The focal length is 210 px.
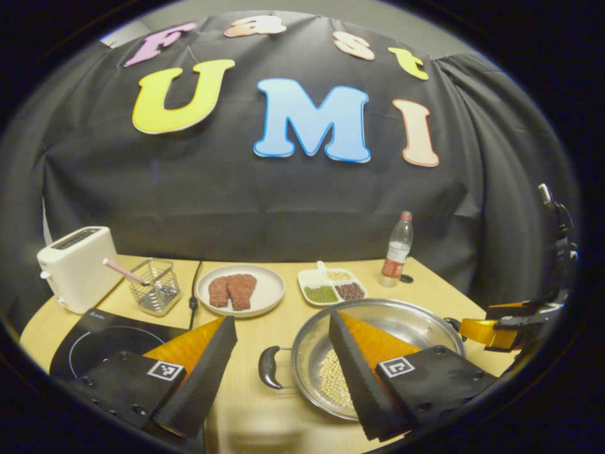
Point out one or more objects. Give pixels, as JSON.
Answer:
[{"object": "white toaster", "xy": [75, 268]}, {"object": "black induction cooktop", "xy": [91, 338]}, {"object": "wire basket", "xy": [155, 287]}]

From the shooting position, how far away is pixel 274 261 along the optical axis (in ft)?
2.13

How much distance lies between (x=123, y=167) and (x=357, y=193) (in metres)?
0.78

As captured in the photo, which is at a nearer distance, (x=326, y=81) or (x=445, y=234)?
(x=326, y=81)

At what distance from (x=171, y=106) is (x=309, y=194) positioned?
21.83 inches

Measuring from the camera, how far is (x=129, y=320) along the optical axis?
8.40 inches

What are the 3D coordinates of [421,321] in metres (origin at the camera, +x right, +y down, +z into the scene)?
(0.241, 0.202, 0.301)

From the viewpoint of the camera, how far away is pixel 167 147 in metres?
0.46

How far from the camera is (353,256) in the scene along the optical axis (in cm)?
69.3

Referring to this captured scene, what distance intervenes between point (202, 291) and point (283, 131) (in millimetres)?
549

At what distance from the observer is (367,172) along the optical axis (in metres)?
0.62

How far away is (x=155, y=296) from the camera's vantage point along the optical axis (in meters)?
0.31

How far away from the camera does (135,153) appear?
42.8 centimetres

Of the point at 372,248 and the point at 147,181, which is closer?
the point at 147,181

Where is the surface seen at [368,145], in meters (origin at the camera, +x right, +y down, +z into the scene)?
(0.226, -0.301, 0.595)

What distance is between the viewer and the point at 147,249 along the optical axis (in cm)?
54.3

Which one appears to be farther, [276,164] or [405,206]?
[405,206]

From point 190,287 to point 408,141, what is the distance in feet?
2.94
